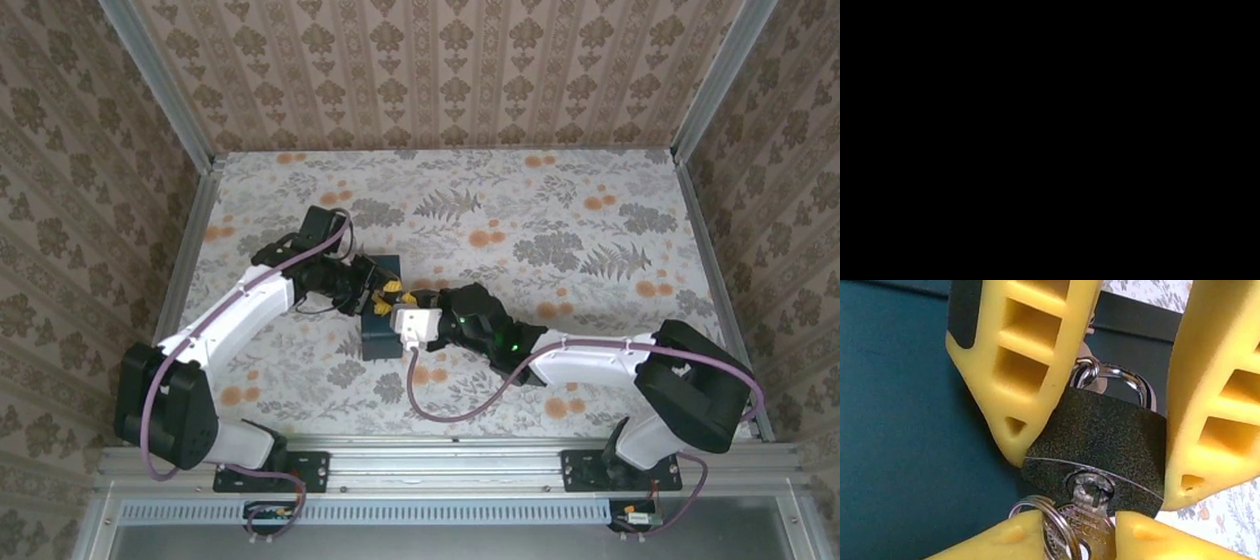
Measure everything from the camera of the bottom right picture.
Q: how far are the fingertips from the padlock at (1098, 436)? Looks like 22 mm.
